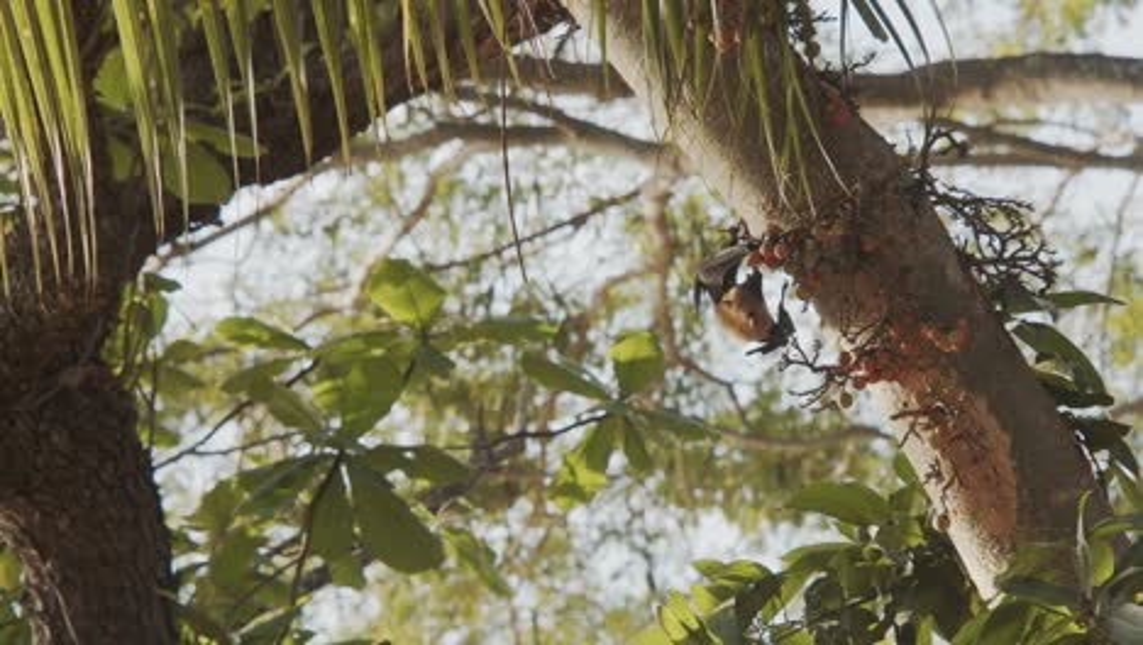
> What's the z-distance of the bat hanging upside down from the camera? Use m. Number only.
4.86
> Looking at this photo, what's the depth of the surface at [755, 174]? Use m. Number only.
4.54
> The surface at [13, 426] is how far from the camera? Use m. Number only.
5.45
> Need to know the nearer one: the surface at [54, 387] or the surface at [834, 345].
surface at [834, 345]
